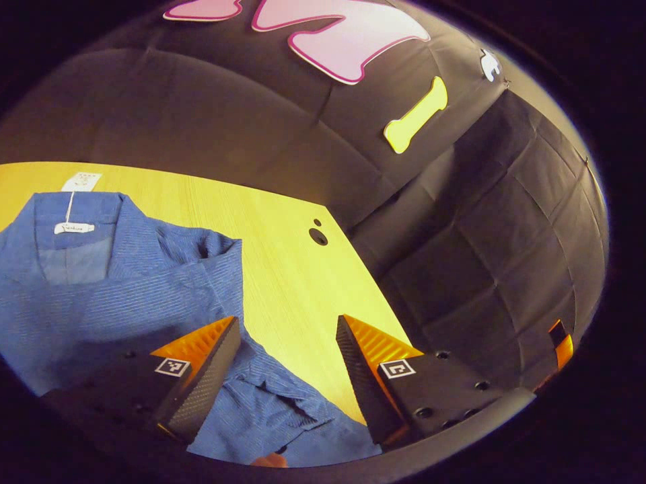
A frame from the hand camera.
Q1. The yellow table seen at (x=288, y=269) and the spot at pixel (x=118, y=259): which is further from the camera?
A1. the yellow table seen at (x=288, y=269)

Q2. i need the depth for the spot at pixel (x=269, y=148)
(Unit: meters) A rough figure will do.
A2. approx. 0.35 m

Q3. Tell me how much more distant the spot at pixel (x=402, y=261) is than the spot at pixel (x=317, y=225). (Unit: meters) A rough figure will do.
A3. approx. 0.38 m

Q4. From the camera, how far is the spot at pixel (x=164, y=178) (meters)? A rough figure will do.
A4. approx. 0.28 m

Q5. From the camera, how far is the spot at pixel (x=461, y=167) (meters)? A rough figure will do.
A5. approx. 0.70 m

